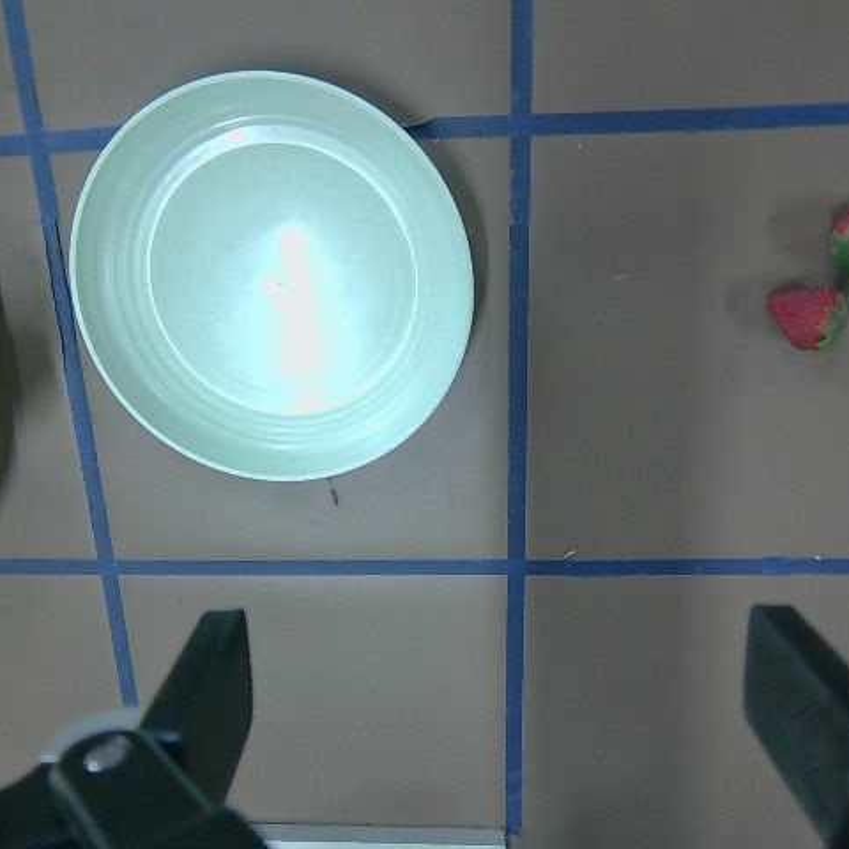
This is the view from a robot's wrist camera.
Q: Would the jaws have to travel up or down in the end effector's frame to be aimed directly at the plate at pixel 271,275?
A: up
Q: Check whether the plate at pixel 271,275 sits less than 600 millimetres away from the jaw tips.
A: yes
